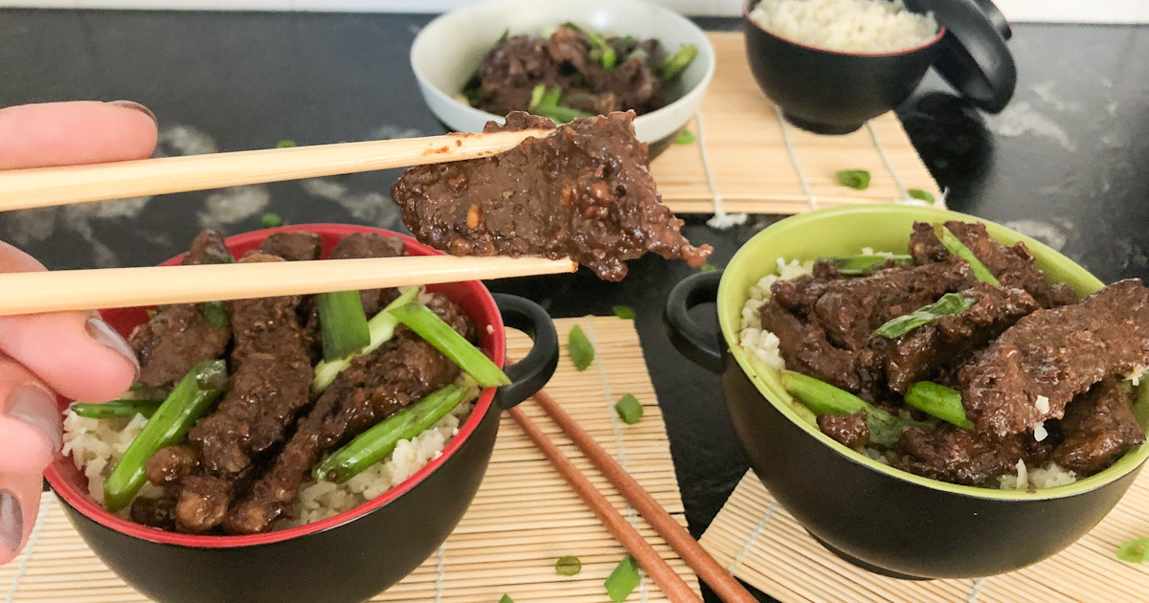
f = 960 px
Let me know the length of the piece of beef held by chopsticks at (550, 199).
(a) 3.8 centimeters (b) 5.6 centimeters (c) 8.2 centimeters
(c) 8.2 centimeters
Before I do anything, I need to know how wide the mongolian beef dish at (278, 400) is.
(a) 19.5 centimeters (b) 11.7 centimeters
(b) 11.7 centimeters
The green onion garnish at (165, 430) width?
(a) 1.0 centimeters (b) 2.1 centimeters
(a) 1.0 centimeters
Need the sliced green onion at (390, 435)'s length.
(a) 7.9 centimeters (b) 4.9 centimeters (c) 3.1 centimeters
(b) 4.9 centimeters
